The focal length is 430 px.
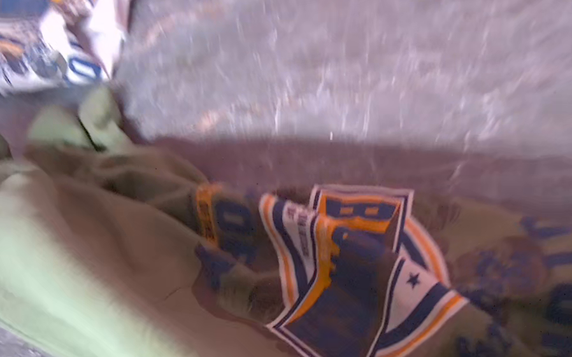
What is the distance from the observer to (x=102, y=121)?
0.385 meters

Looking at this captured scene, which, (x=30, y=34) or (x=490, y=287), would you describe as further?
(x=30, y=34)

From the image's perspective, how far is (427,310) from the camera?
0.196m

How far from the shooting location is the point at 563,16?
0.856ft

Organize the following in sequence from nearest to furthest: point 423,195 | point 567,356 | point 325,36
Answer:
1. point 567,356
2. point 423,195
3. point 325,36

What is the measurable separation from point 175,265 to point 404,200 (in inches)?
5.49

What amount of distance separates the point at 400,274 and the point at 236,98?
19.7 cm

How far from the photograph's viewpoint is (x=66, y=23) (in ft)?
1.342

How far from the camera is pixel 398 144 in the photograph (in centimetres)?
27.9

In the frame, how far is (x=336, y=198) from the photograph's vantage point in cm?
27.0

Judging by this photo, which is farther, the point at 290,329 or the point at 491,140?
the point at 491,140

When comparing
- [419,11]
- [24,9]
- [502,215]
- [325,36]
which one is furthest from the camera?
[24,9]

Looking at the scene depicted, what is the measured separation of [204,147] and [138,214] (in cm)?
9.6

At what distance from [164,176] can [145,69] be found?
13.1cm

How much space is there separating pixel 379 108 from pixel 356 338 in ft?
0.489

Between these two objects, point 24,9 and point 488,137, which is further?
point 24,9

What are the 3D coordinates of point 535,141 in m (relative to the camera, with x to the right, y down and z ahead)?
(0.146, -0.020, 0.242)

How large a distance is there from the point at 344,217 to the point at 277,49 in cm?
15.2

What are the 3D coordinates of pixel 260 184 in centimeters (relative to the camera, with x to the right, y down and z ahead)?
(-1.7, 0.6, 31.4)

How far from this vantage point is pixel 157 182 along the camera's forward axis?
312 millimetres

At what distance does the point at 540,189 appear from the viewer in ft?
0.760

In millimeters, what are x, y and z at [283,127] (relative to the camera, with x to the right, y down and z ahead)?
(0, -33, 322)

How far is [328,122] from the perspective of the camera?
0.308m
